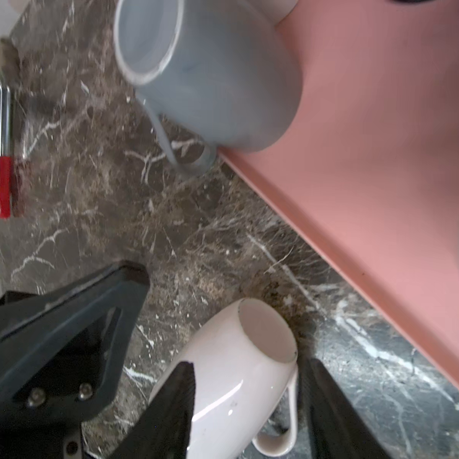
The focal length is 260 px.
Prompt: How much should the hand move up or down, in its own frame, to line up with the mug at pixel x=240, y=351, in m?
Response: Move 0.04m down.

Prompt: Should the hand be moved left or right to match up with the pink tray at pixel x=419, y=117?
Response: For the pink tray at pixel x=419, y=117, it's right.

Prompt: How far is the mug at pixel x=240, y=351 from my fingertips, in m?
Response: Distance is 0.06m.

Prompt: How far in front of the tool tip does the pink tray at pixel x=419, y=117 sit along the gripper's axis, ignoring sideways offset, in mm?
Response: 99mm more.

